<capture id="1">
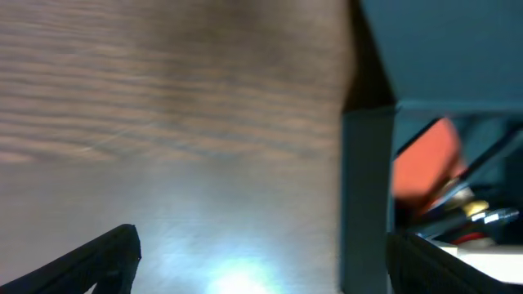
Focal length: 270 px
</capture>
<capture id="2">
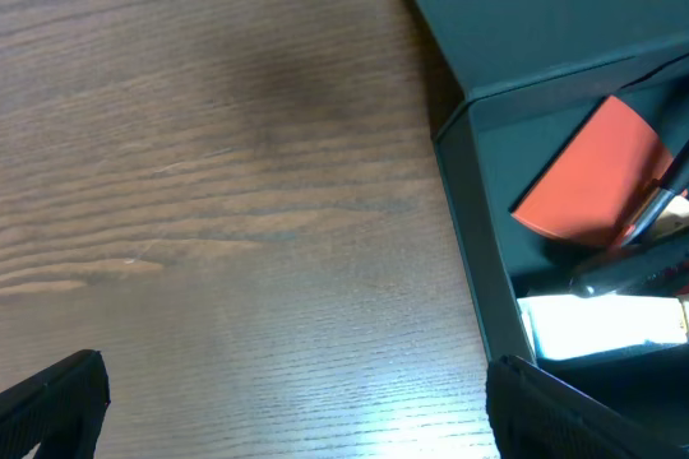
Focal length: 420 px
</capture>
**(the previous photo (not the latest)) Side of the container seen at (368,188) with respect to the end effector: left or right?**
Right.

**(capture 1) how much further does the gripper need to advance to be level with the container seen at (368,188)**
Approximately 10.6 cm.

